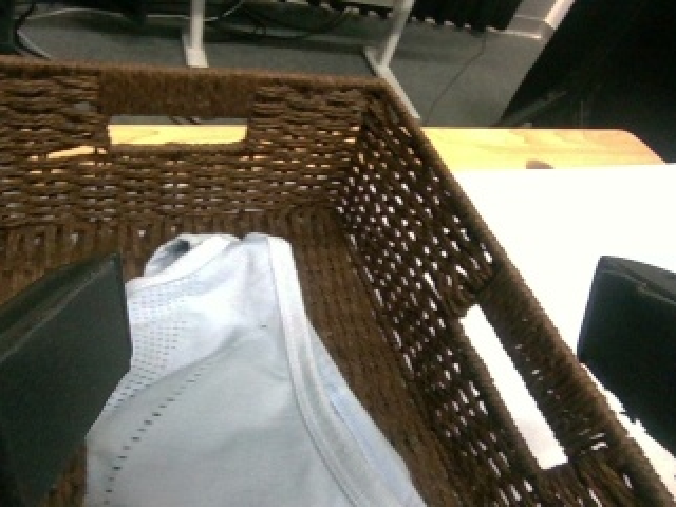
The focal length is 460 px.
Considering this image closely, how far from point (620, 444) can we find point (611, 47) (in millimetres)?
1538

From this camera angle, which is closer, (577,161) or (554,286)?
(554,286)

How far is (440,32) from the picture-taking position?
7.738ft

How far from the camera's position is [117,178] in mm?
274

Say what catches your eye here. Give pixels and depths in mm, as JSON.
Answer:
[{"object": "basket wall", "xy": [434, 275], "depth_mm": 264}, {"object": "garment", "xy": [222, 389], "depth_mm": 203}]

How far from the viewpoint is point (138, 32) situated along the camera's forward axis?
5.253ft

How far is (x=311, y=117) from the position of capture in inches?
11.51

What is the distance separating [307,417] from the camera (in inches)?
8.01

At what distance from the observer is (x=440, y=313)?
0.262m

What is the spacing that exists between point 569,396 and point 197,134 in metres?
0.361

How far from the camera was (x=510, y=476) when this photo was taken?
0.226 m

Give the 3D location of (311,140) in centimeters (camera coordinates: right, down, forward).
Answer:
(-1.8, -7.6, 30.8)

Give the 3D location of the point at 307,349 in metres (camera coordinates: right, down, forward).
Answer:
(-0.016, 0.049, 0.236)

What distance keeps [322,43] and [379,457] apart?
6.446ft

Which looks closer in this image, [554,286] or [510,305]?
[510,305]

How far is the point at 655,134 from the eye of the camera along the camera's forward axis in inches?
50.90

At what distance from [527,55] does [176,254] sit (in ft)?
8.781

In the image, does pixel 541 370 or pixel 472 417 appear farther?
pixel 472 417
